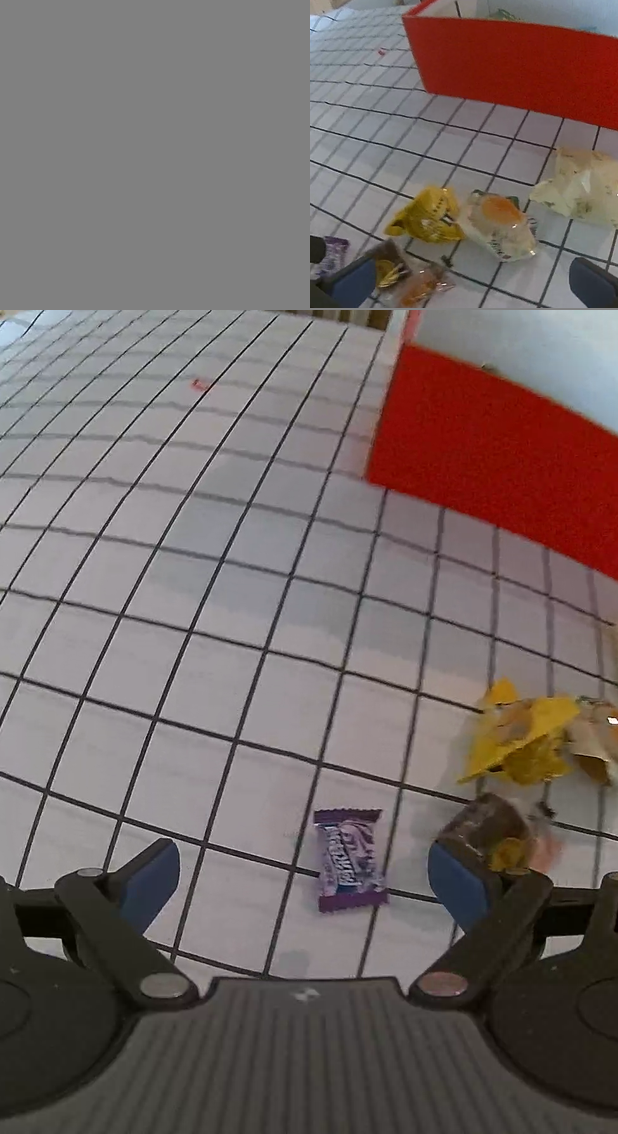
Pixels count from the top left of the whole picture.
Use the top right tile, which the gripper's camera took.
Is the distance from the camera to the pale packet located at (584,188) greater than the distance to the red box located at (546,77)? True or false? False.
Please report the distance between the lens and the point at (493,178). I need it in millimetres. 269 millimetres.
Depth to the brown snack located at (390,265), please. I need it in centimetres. 20.3 centimetres.
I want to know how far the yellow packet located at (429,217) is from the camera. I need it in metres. 0.221 metres.
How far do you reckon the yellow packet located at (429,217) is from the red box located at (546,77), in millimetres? 162 millimetres.
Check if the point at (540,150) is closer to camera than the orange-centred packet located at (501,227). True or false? False.
